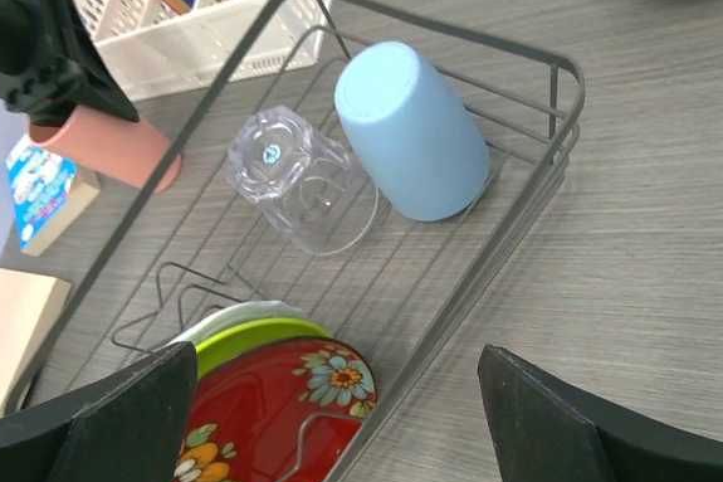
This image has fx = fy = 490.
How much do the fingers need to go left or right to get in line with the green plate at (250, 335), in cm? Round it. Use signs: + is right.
-5
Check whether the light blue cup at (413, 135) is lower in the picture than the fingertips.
Nope
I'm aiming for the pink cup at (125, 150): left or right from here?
left
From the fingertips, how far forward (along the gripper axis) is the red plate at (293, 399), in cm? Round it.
6
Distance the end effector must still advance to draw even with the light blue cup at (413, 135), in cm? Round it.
16
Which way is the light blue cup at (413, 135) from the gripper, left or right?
right
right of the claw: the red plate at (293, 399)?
Nope
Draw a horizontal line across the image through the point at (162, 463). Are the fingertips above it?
Yep
